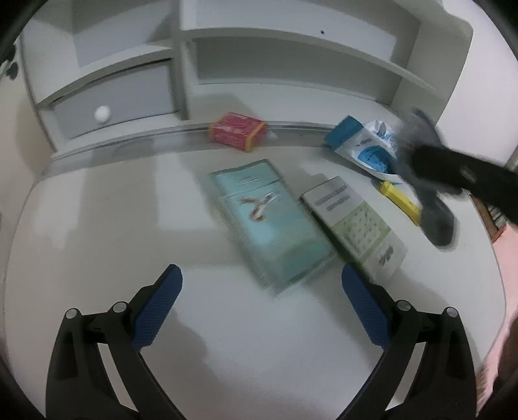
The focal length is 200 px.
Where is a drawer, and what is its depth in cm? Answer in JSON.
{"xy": [113, 100], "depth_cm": 18.3}
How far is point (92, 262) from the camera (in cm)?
11.7
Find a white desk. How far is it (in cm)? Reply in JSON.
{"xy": [96, 226], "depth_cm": 13.6}
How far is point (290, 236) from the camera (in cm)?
13.6
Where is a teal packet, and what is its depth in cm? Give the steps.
Location: (272, 220)
Endpoints: (237, 238), (300, 204)
Span in pixels = √((300 - 237)² + (238 - 204)²) = 72 px
Real span ≈ 5.5 cm
Distance = focal length × real span / span in pixels = 200 × 5.5 / 72 = 15.3 cm
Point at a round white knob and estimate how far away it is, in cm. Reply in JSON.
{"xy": [103, 114], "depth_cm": 18.5}
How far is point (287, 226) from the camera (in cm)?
14.0
